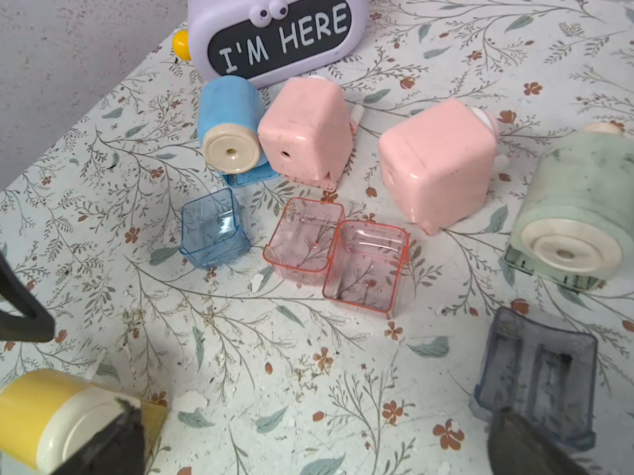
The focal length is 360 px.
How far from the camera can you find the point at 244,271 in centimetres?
32.3

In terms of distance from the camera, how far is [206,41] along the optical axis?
375 millimetres

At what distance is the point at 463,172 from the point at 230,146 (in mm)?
184

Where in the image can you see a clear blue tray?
(213, 235)

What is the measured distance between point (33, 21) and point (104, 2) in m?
0.100

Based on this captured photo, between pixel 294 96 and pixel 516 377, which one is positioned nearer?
pixel 516 377

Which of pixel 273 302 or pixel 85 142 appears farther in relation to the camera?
pixel 85 142

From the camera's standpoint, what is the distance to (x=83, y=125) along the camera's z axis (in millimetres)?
494

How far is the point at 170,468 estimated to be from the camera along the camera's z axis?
10.22 inches

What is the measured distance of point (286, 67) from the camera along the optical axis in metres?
0.414

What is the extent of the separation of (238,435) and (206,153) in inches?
8.09

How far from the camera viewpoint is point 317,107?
28.1 cm

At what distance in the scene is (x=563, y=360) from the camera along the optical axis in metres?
0.230

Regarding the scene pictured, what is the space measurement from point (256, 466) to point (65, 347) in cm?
21.0

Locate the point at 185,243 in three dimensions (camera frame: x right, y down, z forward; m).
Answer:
(-0.121, 0.004, 0.335)

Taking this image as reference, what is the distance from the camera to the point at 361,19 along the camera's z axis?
387 mm

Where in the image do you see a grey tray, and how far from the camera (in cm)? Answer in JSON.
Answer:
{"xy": [536, 377], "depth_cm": 23.0}

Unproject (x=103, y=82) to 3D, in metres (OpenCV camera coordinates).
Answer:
(-0.339, -0.230, 0.573)
